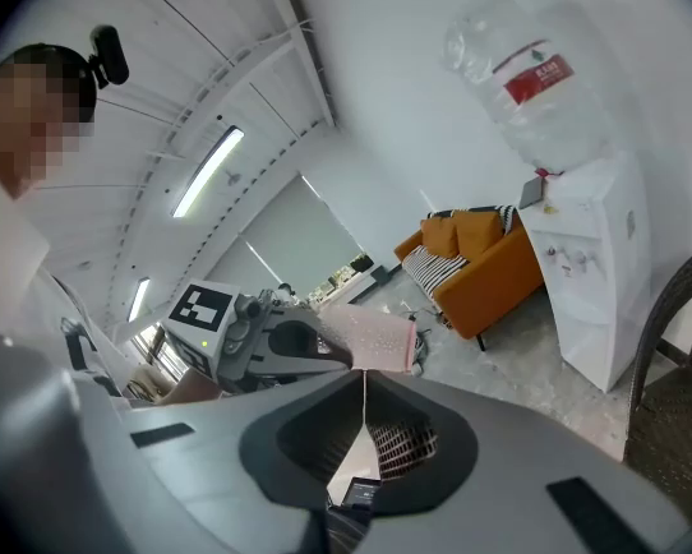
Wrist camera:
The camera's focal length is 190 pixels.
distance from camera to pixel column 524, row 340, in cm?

The camera is 82.6 centimeters from pixel column 524, row 340.

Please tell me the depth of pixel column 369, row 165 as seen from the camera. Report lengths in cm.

286.8 centimeters or so.

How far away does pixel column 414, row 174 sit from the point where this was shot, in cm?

I'd estimate 184.8 centimeters.

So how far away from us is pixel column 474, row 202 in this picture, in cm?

118.6 centimeters or so.

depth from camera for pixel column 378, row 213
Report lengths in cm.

Its depth is about 306.3 centimeters.

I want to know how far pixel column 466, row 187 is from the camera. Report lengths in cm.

Approximately 114.7 centimeters.

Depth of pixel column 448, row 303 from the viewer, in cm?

Close to 95.3 centimeters.

